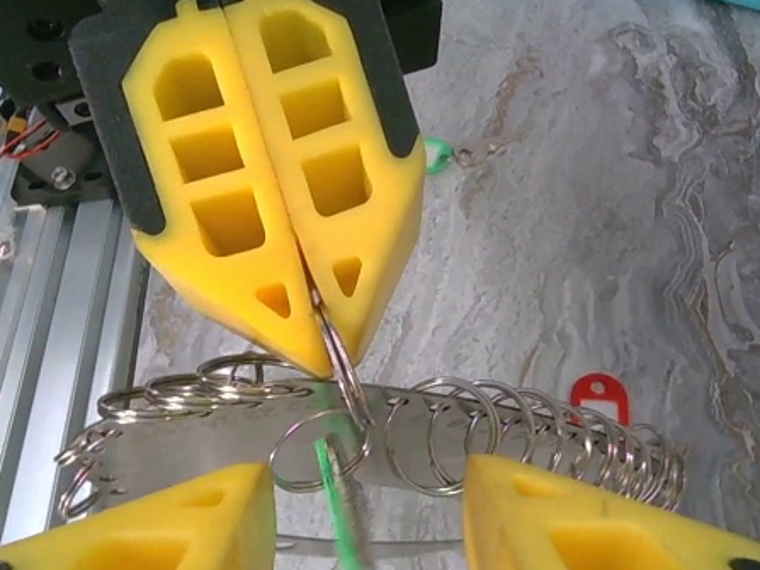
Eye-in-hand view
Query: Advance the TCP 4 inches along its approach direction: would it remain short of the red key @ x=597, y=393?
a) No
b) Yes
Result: b
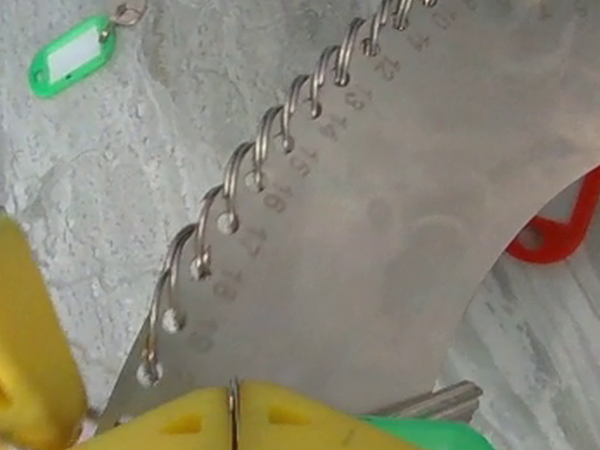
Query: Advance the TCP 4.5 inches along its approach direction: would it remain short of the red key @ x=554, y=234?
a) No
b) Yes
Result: a
